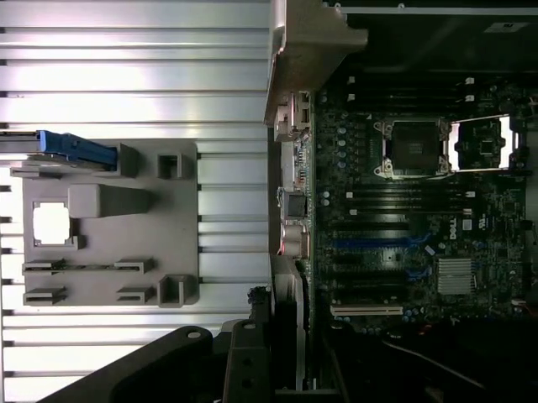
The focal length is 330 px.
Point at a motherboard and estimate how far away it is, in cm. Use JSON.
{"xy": [403, 167], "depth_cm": 40.5}
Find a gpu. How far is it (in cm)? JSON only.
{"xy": [287, 336], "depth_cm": 12.2}
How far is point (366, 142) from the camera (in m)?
0.404
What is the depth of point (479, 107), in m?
0.407
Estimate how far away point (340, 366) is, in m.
0.086
